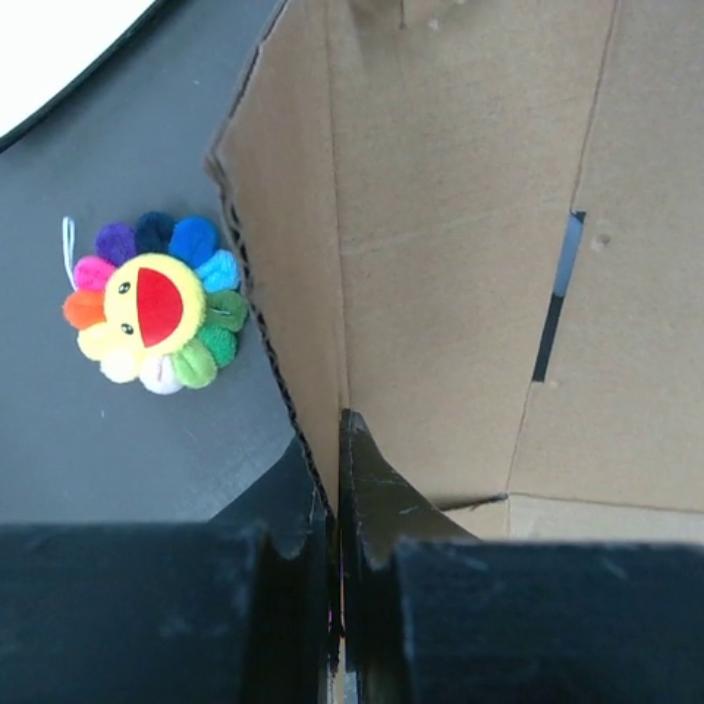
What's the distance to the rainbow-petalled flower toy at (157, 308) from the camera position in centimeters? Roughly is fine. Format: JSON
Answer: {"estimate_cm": 22}
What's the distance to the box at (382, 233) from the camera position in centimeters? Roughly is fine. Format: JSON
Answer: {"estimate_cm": 12}
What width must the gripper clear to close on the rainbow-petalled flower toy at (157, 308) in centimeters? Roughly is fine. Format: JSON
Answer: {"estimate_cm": 7}
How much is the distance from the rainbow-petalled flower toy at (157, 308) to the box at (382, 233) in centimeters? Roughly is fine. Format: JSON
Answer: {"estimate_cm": 13}
